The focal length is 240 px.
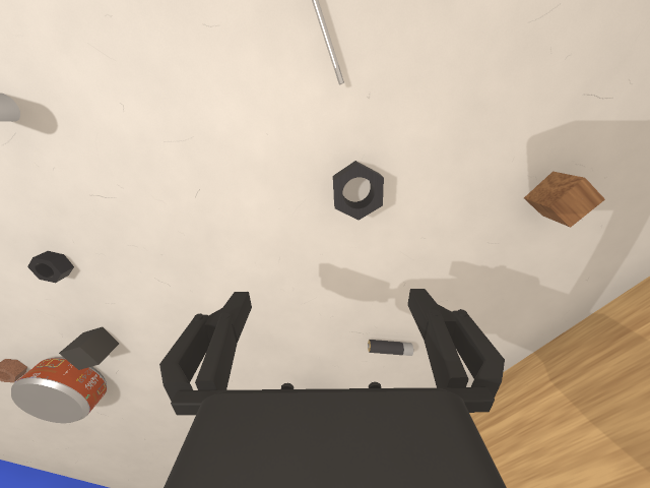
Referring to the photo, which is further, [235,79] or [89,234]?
[89,234]

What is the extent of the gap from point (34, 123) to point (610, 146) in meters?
0.45

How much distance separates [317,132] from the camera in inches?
7.40

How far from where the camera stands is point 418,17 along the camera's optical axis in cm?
15.8

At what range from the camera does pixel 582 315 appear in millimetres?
266

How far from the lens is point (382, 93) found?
176mm

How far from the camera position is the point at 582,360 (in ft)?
0.83

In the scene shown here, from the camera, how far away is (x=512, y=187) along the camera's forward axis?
0.673 feet

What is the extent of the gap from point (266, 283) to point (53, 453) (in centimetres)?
53.0

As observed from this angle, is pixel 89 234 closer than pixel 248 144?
No

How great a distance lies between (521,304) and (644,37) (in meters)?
0.23

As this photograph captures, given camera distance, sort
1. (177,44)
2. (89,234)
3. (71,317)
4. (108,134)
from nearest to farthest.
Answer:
(177,44) → (108,134) → (89,234) → (71,317)

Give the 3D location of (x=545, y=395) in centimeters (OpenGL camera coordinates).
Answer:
(24.0, -16.5, -26.1)

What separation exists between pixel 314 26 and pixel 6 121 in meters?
0.24

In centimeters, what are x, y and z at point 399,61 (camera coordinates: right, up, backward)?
(5.2, 12.7, -16.8)

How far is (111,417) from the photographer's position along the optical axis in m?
0.36

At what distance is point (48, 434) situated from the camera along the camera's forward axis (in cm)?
38.1
